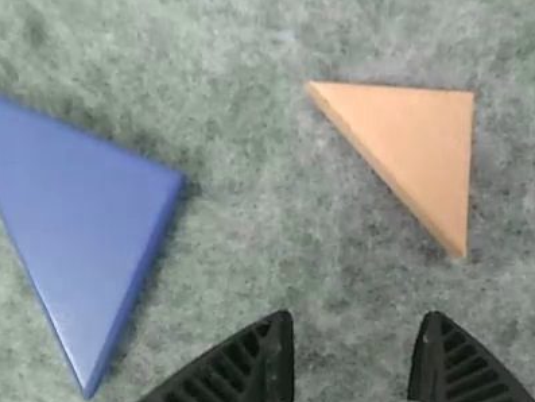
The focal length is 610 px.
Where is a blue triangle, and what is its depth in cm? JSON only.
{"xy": [85, 207], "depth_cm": 11.5}
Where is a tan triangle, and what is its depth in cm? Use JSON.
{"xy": [411, 132], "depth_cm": 12.2}
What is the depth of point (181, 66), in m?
0.126
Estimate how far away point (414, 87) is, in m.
0.131
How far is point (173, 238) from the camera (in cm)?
12.6
